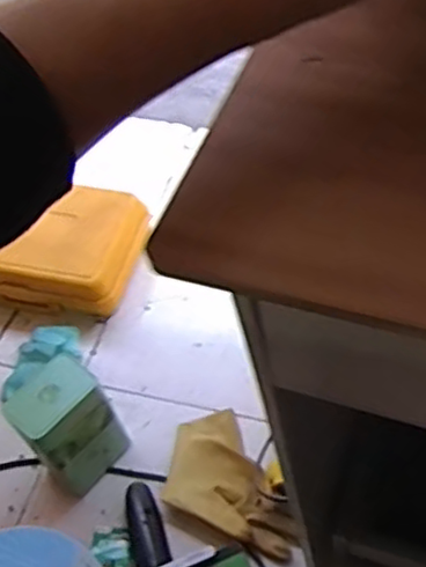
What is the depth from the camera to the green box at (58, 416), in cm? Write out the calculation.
Edges: (31, 374), (107, 471)
True span across the line of sight: about 16.3 cm
Span in pixels = sqrt((107 - 31)^2 + (471 - 374)^2) = 123 px
Focal length: about 750 px
Depth = focal length * true span / span in pixels = 750 * 16.3 / 123 = 99.4 cm
